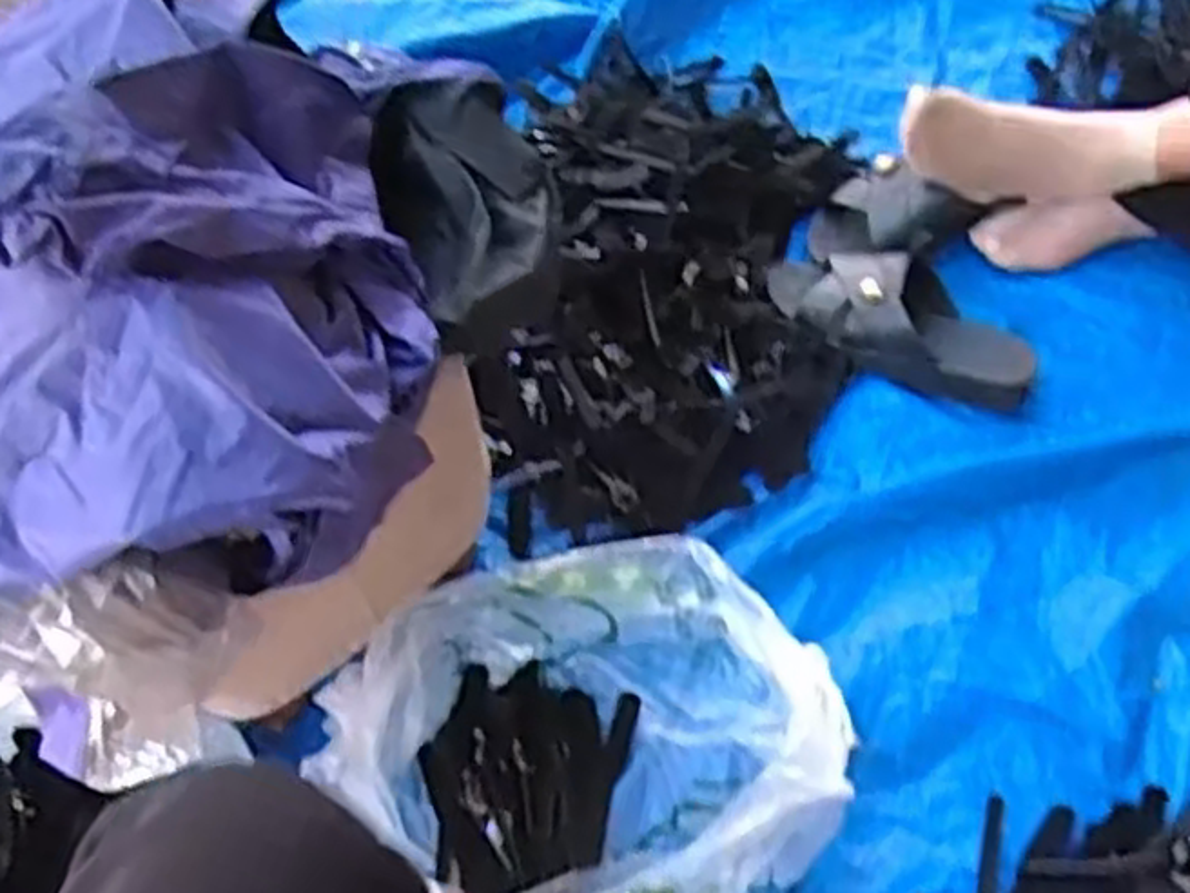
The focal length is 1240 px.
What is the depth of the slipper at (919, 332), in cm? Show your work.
Edges: (795, 262), (1010, 413)
Physical size across the line of sight ≈ 21.3 cm
Size in pixels = sqrt((1010 - 795)^2 + (413 - 262)^2) = 263 px
Depth = focal length * physical size / size in pixels = 1240 * 21.3 / 263 = 100.4 cm
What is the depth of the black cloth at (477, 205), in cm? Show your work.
Edges: (453, 80), (453, 329)
Physical size across the line of sight ≈ 15.0 cm
Size in pixels = 329 - 80 = 249 px
Depth = focal length * physical size / size in pixels = 1240 * 15.0 / 249 = 74.7 cm
